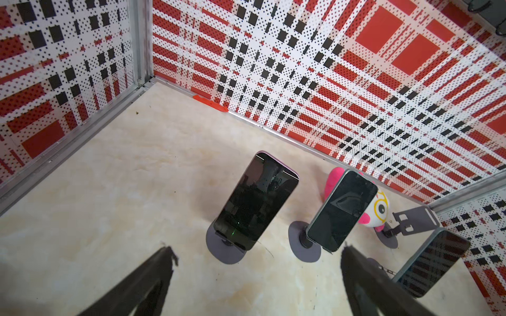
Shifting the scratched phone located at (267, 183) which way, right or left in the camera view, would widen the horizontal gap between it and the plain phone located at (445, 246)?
Left.
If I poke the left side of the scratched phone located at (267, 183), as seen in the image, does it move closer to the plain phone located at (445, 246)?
Yes.
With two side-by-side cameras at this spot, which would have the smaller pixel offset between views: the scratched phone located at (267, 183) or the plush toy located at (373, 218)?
The plush toy.
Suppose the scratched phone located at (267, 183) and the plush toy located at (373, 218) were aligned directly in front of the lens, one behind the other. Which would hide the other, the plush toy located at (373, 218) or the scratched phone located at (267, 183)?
The scratched phone.
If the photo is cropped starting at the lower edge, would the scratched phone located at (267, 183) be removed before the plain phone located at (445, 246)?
No.
